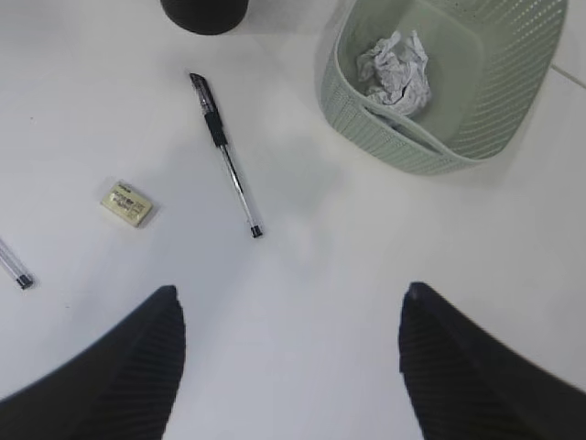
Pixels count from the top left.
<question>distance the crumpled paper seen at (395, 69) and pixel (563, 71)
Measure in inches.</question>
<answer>Roughly 9 in</answer>
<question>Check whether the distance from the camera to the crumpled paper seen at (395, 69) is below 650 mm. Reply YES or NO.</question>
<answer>YES</answer>
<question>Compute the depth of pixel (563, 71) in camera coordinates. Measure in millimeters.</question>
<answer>Roughly 476 mm</answer>
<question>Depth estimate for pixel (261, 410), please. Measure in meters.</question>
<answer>Roughly 0.34 m</answer>
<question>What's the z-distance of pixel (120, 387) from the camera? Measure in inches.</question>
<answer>Roughly 3 in</answer>
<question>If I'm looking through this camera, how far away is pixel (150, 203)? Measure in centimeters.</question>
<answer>Roughly 35 cm</answer>
